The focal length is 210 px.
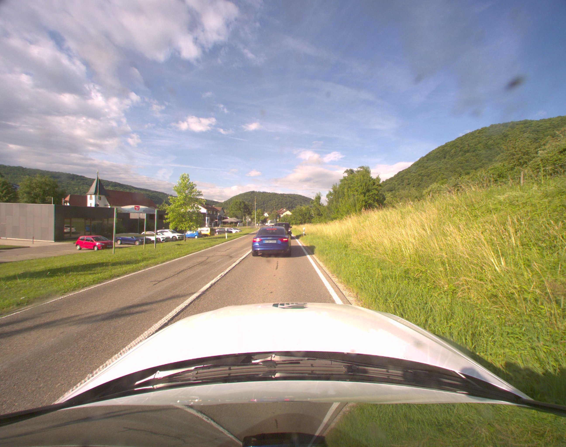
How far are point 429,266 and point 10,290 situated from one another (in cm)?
1135

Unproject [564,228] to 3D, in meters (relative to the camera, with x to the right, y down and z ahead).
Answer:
(6.02, 0.13, 4.60)

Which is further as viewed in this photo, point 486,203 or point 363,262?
point 486,203

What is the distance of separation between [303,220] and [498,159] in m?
45.3

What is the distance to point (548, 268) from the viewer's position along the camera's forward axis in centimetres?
364

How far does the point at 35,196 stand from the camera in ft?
182

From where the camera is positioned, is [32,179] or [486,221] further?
[32,179]

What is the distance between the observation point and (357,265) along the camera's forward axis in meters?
6.43

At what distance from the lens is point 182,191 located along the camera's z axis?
24.5 m

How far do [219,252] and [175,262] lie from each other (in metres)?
3.06

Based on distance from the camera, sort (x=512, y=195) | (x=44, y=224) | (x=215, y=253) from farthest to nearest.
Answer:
(x=44, y=224) > (x=215, y=253) > (x=512, y=195)

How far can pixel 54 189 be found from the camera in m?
59.5

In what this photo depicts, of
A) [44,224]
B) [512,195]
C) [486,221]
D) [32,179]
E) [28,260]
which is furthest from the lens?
[32,179]

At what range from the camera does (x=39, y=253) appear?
798 inches

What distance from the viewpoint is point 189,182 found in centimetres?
2514

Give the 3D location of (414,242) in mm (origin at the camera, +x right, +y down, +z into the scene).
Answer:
(3687, 570, 6131)

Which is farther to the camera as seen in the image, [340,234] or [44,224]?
[44,224]

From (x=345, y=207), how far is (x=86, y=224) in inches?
1521

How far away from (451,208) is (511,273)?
6286 mm

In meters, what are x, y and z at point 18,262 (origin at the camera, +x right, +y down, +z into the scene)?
(-19.22, 2.85, 15.16)

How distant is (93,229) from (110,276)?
37.3 m

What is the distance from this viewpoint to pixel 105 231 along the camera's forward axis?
33.8 meters

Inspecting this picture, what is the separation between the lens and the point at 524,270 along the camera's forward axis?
3.43m
